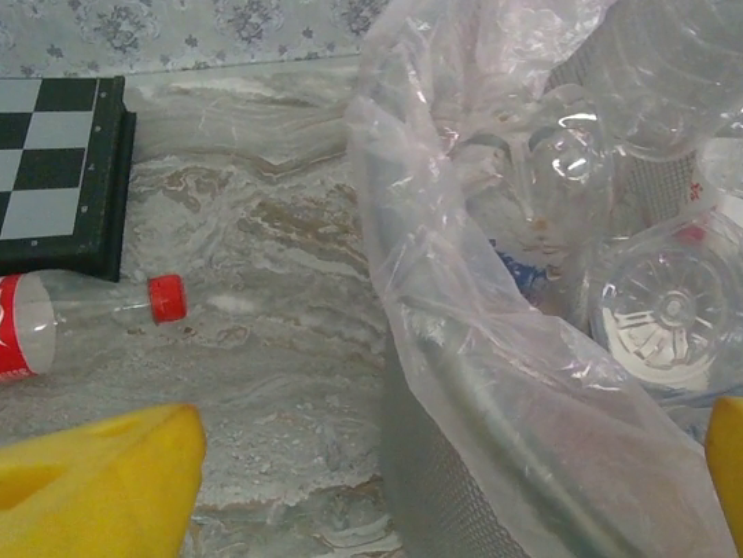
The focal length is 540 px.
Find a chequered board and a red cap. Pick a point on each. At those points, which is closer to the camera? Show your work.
Chequered board: pixel (63, 128), depth ≈ 40.4 cm
Red cap: pixel (165, 289), depth ≈ 34.6 cm
Depths: 34.6 < 40.4
Closer to the camera: red cap
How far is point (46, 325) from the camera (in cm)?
30.2
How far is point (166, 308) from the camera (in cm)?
34.6
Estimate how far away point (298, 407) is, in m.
0.355
